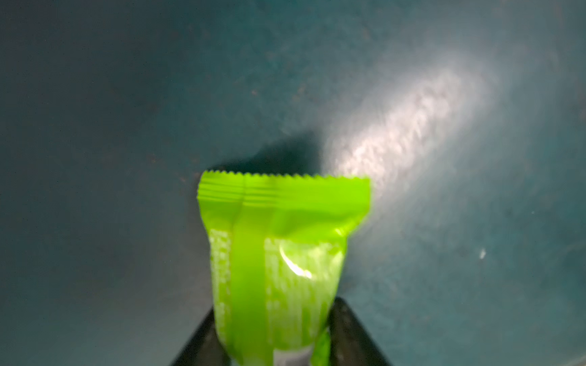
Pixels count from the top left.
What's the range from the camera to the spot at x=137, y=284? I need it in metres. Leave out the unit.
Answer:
0.092
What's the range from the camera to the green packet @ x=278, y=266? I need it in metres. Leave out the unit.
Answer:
0.062
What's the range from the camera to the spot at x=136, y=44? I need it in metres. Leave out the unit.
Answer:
0.063
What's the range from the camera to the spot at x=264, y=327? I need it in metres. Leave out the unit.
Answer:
0.065
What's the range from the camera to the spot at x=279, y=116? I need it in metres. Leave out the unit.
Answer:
0.072
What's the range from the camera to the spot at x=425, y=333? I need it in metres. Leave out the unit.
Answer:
0.112
